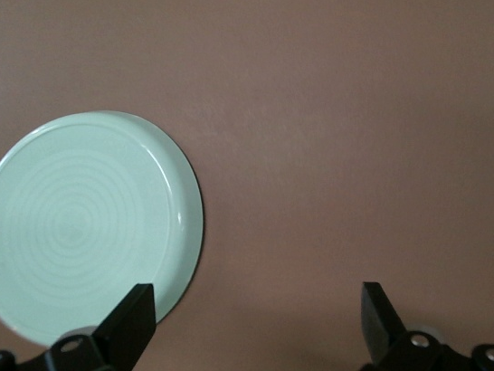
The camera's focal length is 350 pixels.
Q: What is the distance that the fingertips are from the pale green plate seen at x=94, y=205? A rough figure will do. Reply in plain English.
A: I'd put it at 0.15 m.
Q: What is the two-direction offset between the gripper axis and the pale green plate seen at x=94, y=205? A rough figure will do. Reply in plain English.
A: Move 0.12 m left and 0.02 m up.
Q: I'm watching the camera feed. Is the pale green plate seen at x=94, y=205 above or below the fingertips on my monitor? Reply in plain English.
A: In the photo, the pale green plate seen at x=94, y=205 is above the fingertips.
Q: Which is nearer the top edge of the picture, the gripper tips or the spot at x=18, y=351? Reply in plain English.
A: The gripper tips are closer to the top edge than the spot at x=18, y=351.
